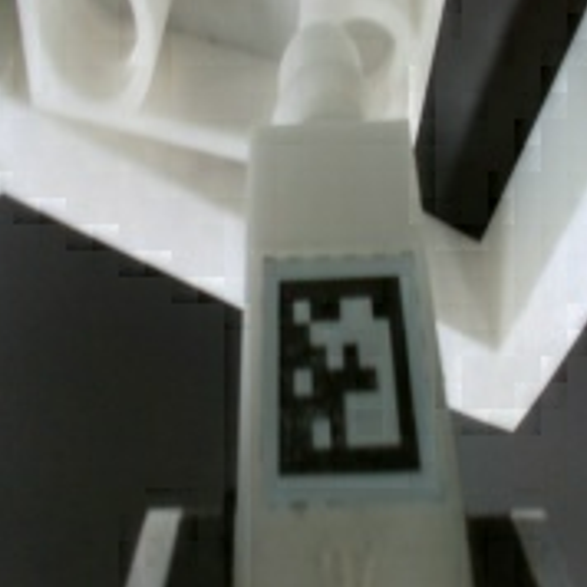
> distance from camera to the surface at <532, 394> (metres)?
About 0.171 m from the camera.
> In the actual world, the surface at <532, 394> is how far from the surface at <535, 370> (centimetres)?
It's about 0.7 cm.
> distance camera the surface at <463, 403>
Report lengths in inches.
6.9 in.
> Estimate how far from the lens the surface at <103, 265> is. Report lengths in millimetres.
Somewhere near 198 mm.
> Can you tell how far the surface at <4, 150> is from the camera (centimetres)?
Looks like 14.5 cm.
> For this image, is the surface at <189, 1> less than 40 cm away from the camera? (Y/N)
Y
